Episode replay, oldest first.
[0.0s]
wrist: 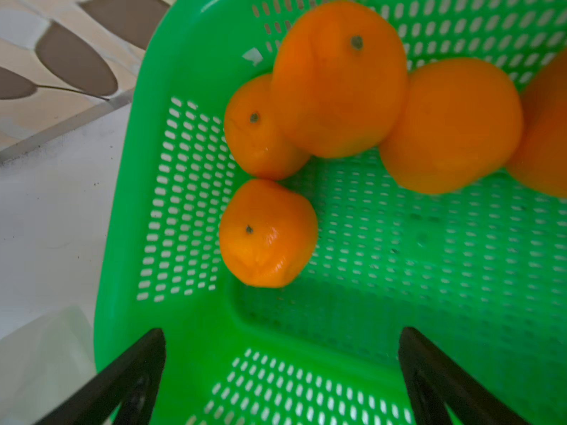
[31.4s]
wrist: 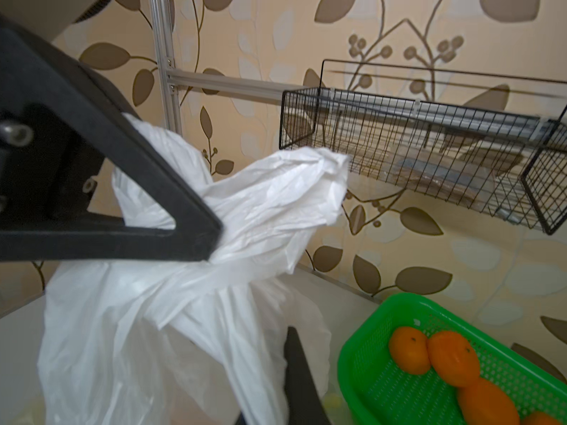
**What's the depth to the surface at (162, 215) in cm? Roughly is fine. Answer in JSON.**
{"answer_cm": 9}

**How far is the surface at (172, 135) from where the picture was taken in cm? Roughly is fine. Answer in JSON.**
{"answer_cm": 9}

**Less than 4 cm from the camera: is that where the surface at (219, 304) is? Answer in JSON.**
{"answer": false}

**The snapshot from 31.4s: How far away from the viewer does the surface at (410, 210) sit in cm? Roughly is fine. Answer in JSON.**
{"answer_cm": 50}

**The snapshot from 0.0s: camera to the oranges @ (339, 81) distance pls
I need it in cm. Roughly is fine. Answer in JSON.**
{"answer_cm": 12}

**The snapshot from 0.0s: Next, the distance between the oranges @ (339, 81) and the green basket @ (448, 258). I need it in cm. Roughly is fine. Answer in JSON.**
{"answer_cm": 14}

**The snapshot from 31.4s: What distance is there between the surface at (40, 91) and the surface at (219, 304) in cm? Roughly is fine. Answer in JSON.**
{"answer_cm": 8}

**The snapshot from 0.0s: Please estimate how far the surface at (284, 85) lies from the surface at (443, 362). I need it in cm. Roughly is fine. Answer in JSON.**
{"answer_cm": 13}

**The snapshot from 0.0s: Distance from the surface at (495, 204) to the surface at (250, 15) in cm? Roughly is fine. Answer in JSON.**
{"answer_cm": 20}

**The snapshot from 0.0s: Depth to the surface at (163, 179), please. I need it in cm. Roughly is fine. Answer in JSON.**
{"answer_cm": 16}

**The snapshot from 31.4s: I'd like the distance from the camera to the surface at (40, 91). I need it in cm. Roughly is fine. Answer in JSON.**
{"answer_cm": 6}

